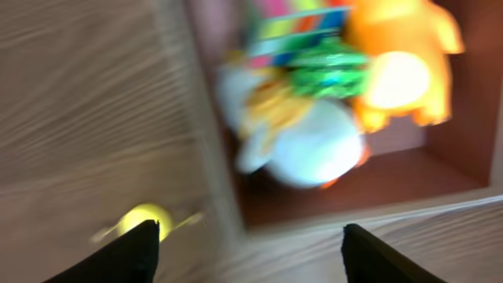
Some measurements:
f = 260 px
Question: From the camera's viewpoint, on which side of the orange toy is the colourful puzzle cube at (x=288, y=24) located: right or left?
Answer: left

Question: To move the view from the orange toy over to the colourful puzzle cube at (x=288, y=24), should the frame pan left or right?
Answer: left

